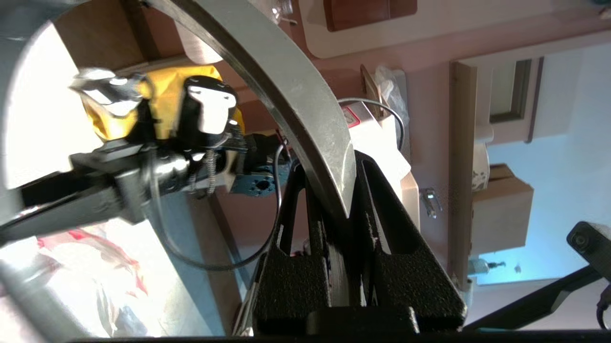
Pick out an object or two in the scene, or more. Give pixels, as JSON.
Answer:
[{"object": "hoop", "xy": [287, 81]}]

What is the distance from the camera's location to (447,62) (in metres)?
1.079

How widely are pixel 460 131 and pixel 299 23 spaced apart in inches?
26.68

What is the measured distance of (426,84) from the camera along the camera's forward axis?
1.113 metres

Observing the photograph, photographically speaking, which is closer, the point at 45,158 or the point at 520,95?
the point at 45,158

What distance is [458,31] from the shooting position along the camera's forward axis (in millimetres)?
1036

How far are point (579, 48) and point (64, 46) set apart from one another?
5.210ft

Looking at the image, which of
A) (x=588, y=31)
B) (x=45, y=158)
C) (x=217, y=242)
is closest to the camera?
(x=45, y=158)

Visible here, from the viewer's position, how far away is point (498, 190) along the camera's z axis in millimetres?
1048

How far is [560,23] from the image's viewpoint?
101.7cm

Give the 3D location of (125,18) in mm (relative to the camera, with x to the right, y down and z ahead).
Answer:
(-622, -538, 1062)

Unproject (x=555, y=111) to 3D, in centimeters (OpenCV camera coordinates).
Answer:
(95.1, -23.9, 116.3)

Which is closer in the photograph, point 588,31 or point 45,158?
point 45,158

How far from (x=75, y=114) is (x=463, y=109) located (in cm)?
117.3

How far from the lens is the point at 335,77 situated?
1.116 metres

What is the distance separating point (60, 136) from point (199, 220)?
641 mm

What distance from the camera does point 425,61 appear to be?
108.1 cm

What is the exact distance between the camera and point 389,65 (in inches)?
43.00
